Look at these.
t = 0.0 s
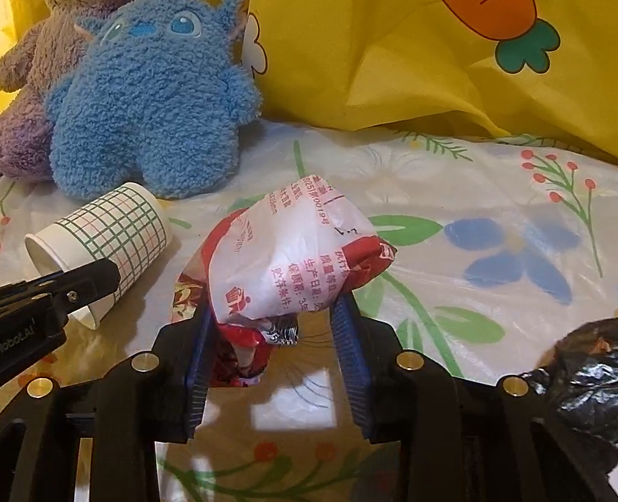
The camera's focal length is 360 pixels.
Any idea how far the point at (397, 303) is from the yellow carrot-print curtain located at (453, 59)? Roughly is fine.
23 cm

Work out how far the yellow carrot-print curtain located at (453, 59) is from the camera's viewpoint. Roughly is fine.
27 cm

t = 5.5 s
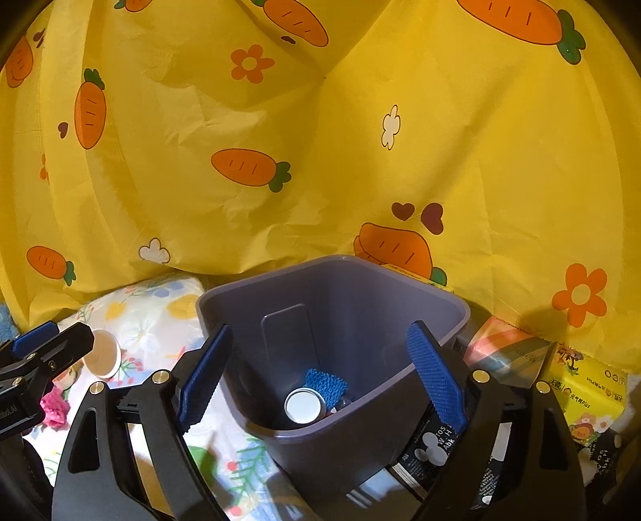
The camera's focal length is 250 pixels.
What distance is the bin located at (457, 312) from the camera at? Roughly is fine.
22 cm

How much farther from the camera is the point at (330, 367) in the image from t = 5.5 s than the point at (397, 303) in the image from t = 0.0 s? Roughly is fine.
22 cm

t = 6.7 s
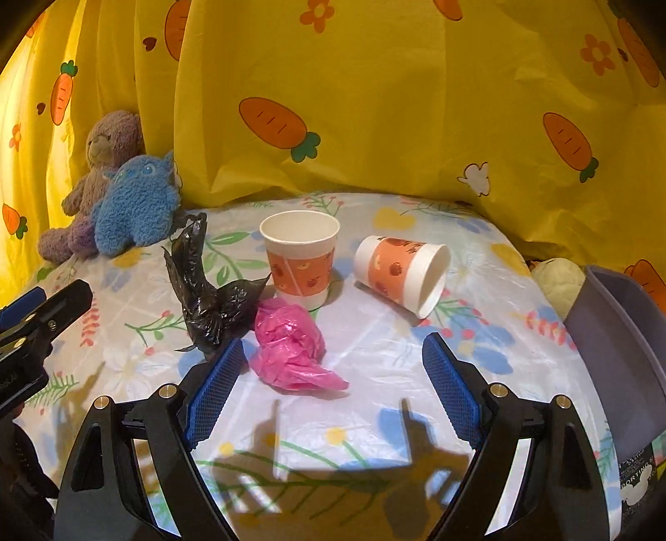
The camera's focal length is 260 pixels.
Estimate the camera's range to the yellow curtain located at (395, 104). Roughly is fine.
29 cm

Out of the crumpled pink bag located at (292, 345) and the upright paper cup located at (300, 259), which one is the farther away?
The upright paper cup

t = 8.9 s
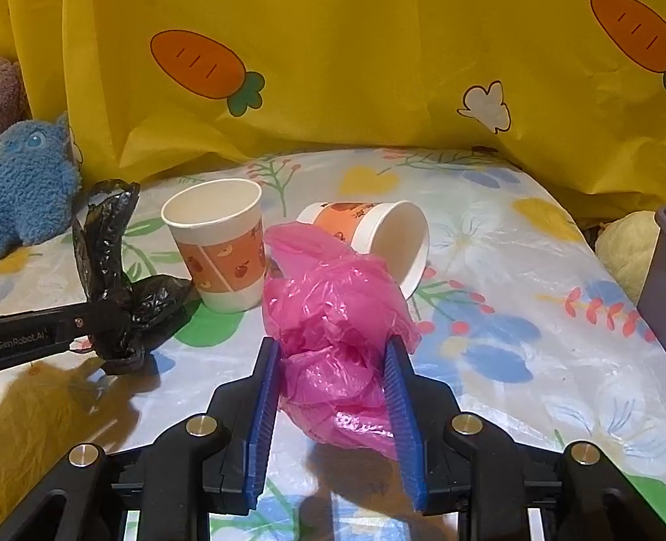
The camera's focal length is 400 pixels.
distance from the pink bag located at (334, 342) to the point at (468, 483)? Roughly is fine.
5 cm

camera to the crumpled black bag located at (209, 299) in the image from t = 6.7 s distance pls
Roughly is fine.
19 cm

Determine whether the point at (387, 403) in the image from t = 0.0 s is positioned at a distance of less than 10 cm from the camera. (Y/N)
Y

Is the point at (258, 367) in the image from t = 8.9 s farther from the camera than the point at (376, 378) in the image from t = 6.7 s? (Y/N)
N

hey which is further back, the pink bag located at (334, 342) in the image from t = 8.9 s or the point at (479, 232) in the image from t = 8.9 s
The point at (479, 232) in the image from t = 8.9 s

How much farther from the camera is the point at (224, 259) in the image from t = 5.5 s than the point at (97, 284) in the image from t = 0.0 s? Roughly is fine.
35 cm

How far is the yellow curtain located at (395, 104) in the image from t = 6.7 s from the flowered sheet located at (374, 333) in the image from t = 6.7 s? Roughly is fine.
30 cm

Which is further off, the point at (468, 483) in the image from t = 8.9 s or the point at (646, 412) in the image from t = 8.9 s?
The point at (646, 412) in the image from t = 8.9 s

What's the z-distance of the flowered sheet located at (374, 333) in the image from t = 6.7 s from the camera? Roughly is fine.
22 cm

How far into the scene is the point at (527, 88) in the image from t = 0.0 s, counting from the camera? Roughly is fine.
26 cm

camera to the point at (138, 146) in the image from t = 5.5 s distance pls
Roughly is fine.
34 cm

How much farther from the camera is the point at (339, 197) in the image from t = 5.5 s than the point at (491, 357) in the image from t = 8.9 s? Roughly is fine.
27 cm

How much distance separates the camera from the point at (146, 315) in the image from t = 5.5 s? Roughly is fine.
34 cm

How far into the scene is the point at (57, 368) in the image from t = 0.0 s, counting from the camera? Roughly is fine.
17 cm

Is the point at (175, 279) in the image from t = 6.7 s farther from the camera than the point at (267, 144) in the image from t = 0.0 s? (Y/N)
N

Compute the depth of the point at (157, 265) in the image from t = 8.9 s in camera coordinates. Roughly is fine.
34 cm

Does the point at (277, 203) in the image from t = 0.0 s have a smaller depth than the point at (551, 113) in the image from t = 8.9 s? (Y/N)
Y

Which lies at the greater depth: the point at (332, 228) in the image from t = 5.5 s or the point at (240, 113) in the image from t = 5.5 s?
The point at (332, 228) in the image from t = 5.5 s

